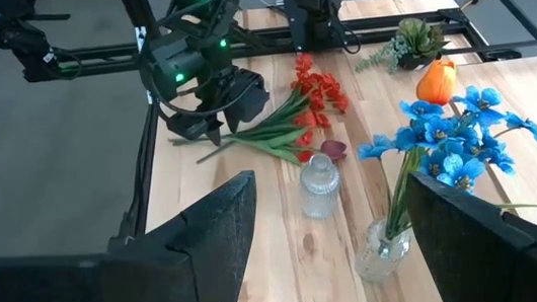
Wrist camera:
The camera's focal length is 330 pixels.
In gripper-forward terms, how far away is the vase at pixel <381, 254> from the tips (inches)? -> 9 in.
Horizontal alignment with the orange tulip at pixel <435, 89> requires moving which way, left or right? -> Right.
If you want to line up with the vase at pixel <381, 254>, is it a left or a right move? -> Right.
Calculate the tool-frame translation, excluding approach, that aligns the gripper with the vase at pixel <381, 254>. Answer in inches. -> 3 in right, 9 in down.
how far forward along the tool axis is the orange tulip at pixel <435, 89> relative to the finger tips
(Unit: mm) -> 193 mm.
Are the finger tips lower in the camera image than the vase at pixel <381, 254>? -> No.
